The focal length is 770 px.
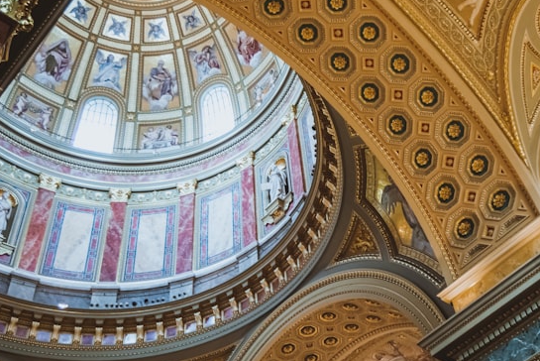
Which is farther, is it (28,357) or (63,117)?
(63,117)

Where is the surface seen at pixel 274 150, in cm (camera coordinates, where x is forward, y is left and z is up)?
(1724, -12, 68)

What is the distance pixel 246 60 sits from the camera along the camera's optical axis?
64.1 ft

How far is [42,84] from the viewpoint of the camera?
2009 cm

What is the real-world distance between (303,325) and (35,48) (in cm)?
966

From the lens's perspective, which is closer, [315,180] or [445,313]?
[445,313]

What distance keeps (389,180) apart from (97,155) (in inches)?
362

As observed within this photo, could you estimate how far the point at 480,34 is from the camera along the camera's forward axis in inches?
399

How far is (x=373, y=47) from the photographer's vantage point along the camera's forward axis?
10677 millimetres

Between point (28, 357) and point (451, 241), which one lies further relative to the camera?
point (28, 357)

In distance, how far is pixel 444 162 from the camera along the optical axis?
10626 mm

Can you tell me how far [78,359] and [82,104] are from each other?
7.35m

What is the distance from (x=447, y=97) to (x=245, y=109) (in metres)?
9.18

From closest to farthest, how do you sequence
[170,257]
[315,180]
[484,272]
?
[484,272]
[315,180]
[170,257]

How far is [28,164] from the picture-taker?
60.9ft

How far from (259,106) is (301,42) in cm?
753

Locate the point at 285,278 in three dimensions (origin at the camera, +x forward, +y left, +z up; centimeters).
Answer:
(1500, -32, -190)

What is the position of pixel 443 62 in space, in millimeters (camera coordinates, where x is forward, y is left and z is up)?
(10253, -2349, 1593)

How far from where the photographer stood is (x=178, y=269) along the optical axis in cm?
1759

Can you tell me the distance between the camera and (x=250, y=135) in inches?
723

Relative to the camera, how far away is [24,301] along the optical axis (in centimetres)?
1589

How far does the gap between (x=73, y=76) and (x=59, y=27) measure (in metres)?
1.35

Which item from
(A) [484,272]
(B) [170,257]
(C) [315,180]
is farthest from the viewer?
(B) [170,257]
